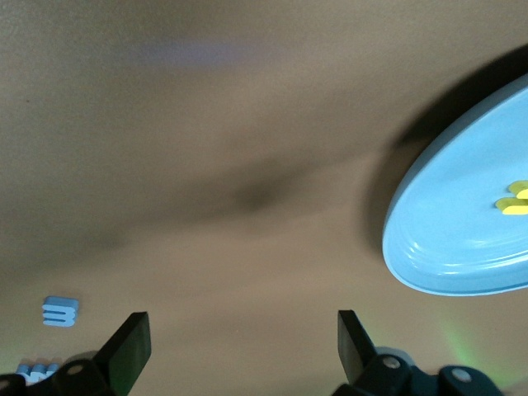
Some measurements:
**Question:** Side offset from my fingertips to the round sky-blue plate near (445, 247)? (in inches) No need to be exact. Answer in JSON. Positive means right.
**Answer:** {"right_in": 6}

**Question:** Quick one: fingertip distance to the yellow letter near (515, 202)? (in inches) No need to be exact. Answer in JSON.
**Answer:** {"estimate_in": 7}

**Question:** If we only count the gripper's forward direction, how far is the round sky-blue plate near (445, 247) from the fingertips? (in inches) No need to be exact. Answer in JSON.
**Answer:** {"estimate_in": 3}

